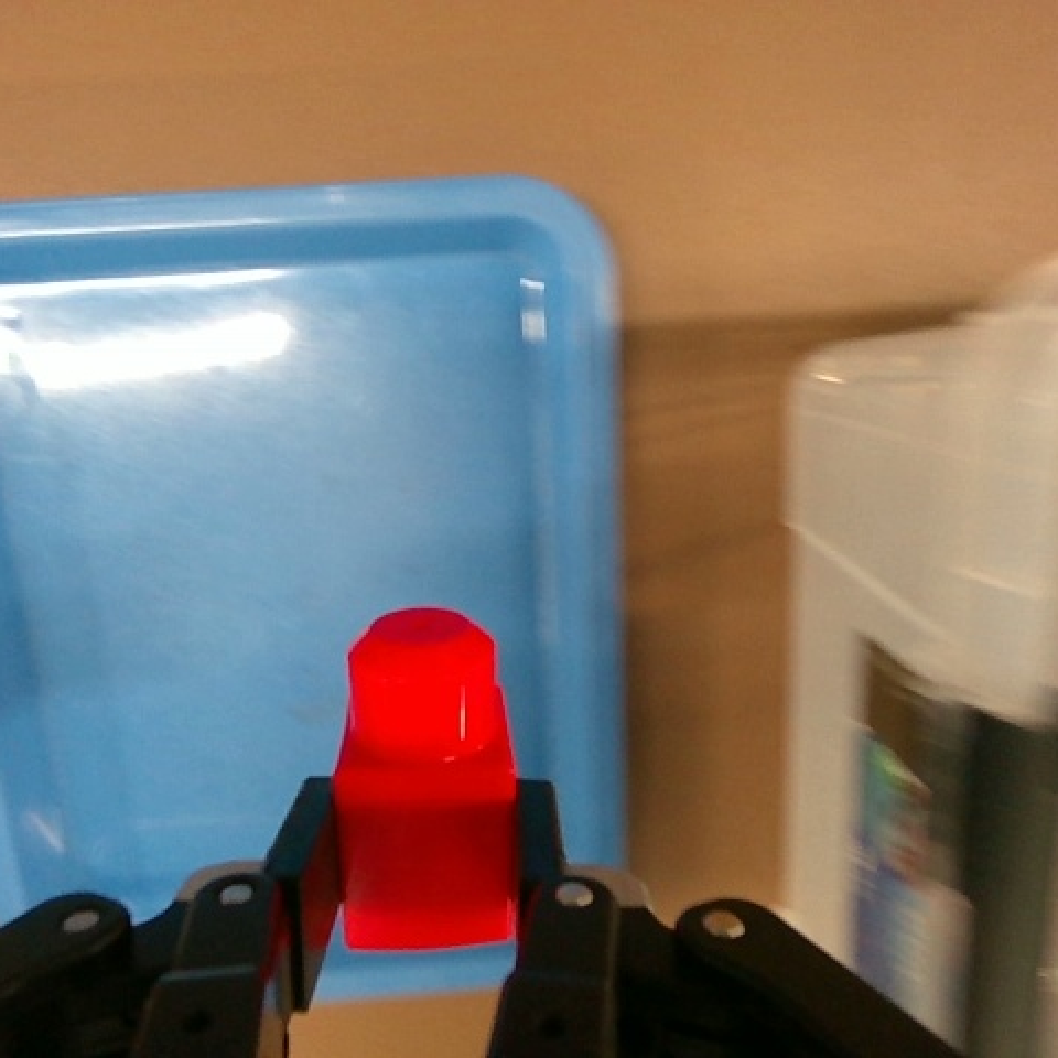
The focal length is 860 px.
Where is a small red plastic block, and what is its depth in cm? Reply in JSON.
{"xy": [424, 772], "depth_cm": 14.3}
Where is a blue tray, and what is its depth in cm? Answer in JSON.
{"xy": [203, 430], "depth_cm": 33.3}
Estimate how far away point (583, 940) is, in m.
0.11
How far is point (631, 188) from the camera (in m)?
0.32
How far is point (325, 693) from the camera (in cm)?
36.4
